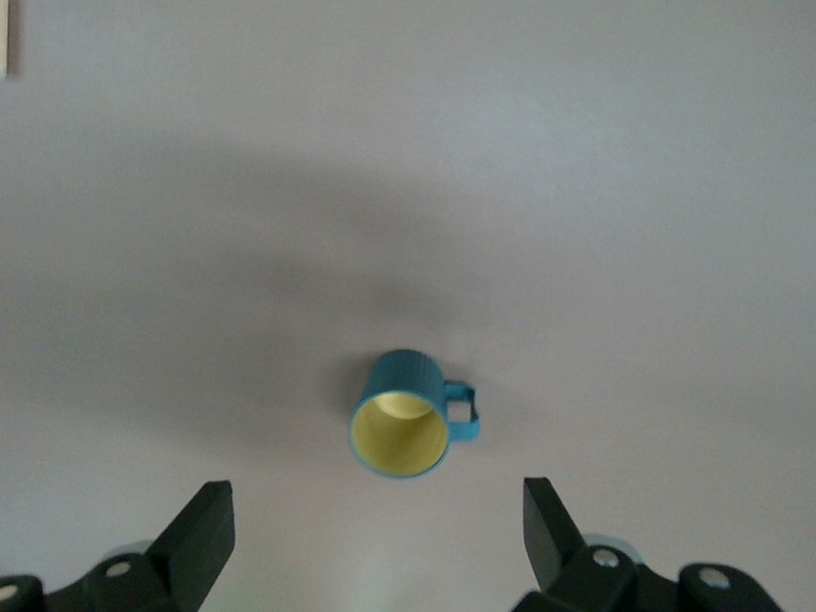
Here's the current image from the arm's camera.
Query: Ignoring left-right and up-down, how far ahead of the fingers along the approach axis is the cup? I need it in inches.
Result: around 11.4 inches
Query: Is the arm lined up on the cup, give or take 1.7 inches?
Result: no
